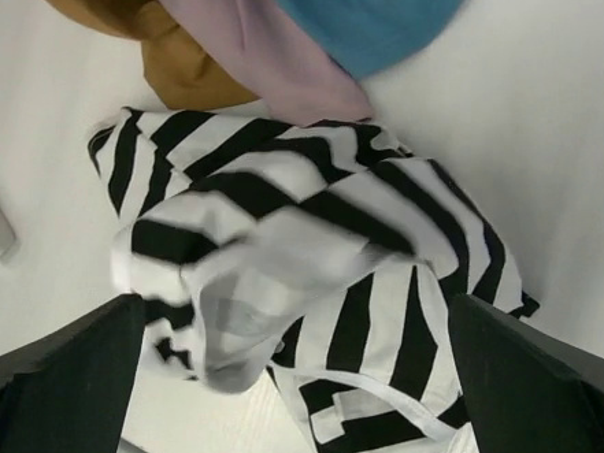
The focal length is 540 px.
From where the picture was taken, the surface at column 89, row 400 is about 112 millimetres away.
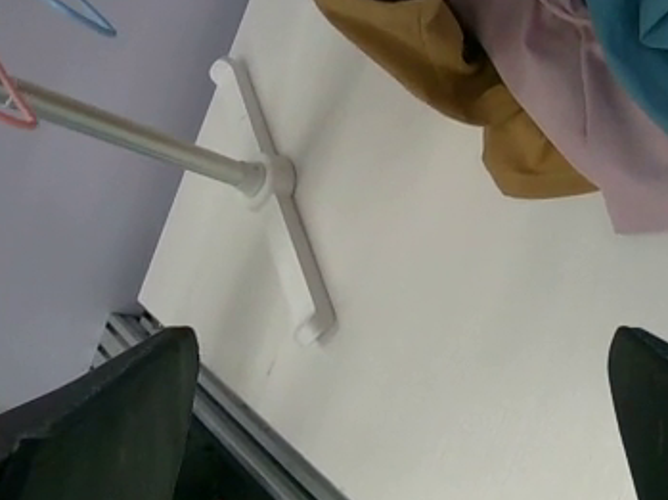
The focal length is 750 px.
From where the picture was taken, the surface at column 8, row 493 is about 82 millimetres away.
